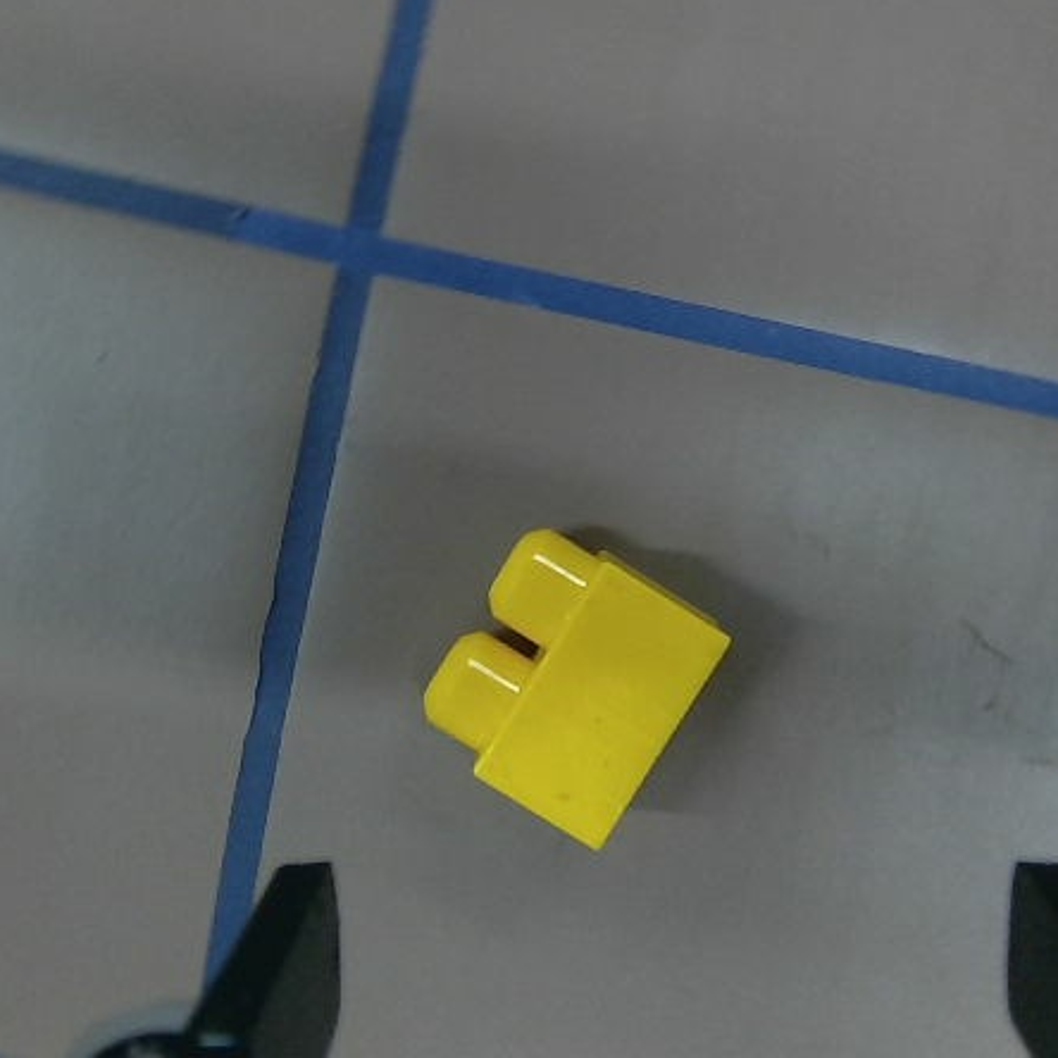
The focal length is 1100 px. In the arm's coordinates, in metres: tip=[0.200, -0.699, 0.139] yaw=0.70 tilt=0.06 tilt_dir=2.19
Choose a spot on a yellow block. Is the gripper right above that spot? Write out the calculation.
Yellow block: pixel (565, 725)
Where the gripper would land: (644, 704)
Gap right in the image ≈ -0.019 m
Gap up in the image ≈ -0.005 m
Image right, in the arm's axes = (cos(yaw), sin(yaw)) = (cos(0.70), sin(0.70)) = (0.765, 0.644)
Image up, in the arm's axes = (-sin(yaw), cos(yaw)) = (-0.644, 0.765)
Move = gap right × image right + gap up × image up = -0.019 × (0.765, 0.644) + (-0.005) × (-0.644, 0.765) = (-0.011, -0.016) m
Goal = tip + move = (0.200, -0.699) + (-0.011, -0.016) = (0.189, -0.715) m
Distance to move = √((-0.011)² + (-0.016)²) = 0.019 m
Lined up (within 0.02 m)? 0.019 < 0.02, so yes
